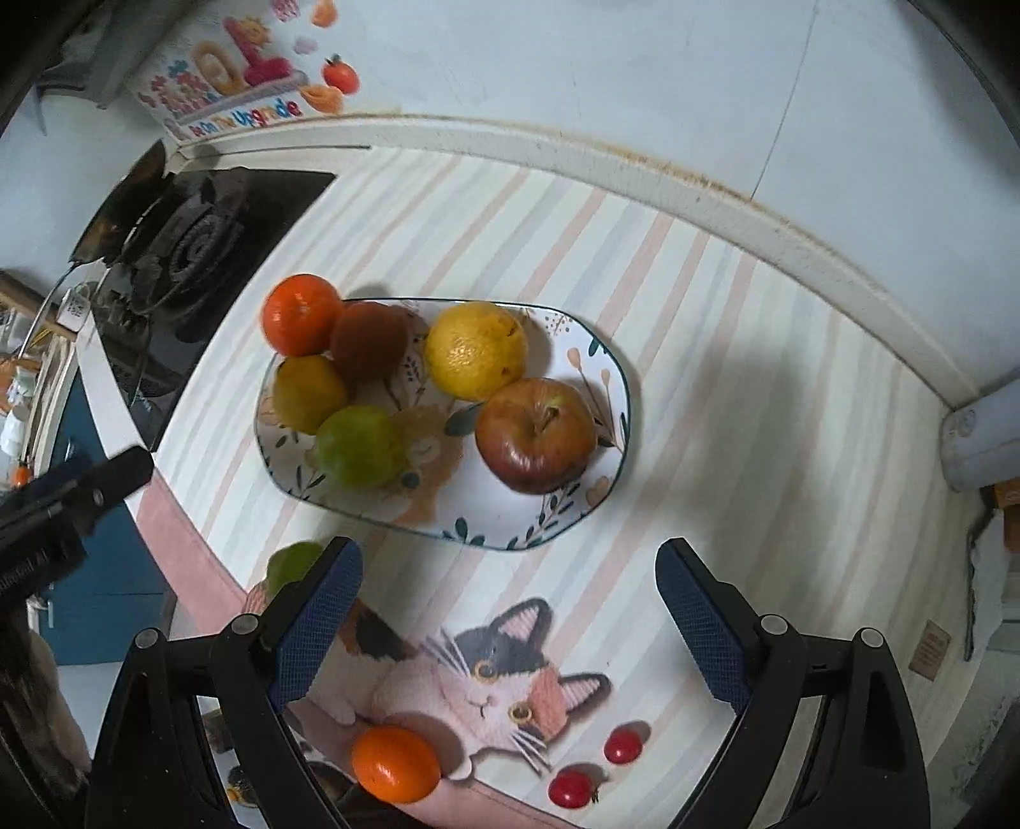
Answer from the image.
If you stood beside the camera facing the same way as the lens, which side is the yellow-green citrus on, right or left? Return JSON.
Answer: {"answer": "left"}
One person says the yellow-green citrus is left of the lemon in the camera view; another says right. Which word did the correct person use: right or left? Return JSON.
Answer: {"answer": "left"}
